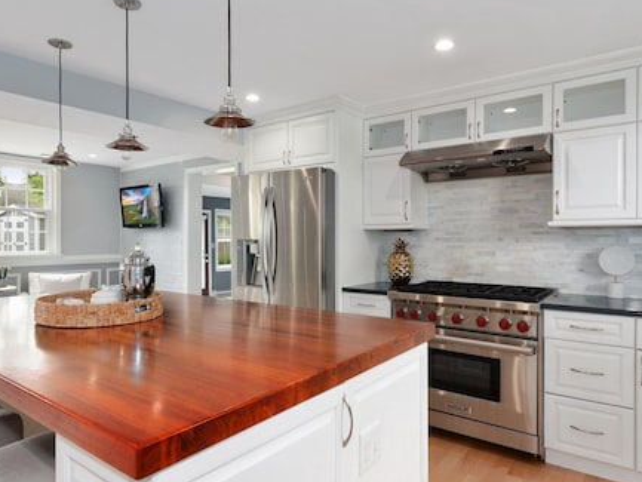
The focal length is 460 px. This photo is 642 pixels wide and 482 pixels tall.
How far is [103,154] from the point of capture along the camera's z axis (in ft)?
19.7

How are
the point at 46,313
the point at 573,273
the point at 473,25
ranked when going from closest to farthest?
the point at 46,313 < the point at 473,25 < the point at 573,273

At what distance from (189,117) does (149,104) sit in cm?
38

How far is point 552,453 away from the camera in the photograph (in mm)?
2770

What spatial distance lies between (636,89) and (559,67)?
44 cm

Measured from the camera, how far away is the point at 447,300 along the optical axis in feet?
10.1

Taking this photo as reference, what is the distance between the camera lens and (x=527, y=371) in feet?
9.16

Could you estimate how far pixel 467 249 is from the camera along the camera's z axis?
3691mm

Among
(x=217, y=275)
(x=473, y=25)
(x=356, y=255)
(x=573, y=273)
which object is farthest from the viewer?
(x=217, y=275)

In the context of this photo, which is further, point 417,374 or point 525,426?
point 525,426

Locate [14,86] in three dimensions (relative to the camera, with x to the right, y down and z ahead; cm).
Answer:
(-184, -92, 273)

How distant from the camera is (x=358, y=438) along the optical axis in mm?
1316

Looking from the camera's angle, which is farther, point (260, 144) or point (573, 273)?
point (260, 144)

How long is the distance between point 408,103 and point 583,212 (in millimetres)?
1468

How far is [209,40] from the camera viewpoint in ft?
8.52

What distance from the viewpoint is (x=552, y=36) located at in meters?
2.61

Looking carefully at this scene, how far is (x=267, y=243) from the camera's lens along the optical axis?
385cm

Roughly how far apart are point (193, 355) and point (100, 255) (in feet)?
20.1

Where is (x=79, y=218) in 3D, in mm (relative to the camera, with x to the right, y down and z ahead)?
(-3419, -309, 6422)

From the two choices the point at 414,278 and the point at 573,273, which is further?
the point at 414,278

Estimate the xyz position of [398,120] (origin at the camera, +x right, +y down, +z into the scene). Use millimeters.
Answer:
(603, -947, 3744)

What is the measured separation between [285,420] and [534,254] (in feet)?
9.45

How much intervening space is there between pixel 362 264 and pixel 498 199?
1.17 metres
